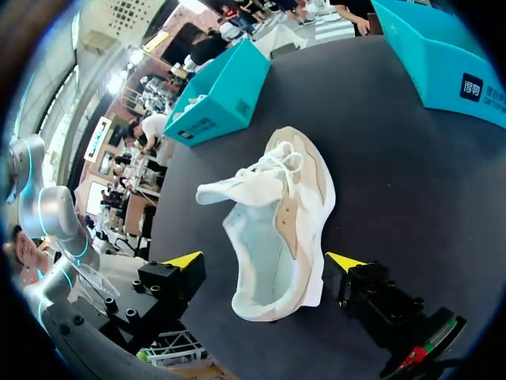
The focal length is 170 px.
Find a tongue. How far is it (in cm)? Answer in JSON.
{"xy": [257, 190], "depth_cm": 14.4}
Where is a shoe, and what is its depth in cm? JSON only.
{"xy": [283, 194], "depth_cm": 16.7}
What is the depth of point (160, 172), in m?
2.34
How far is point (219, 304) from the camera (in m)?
0.32
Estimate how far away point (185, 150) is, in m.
0.66
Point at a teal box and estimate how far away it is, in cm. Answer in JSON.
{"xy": [232, 79], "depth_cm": 34.7}
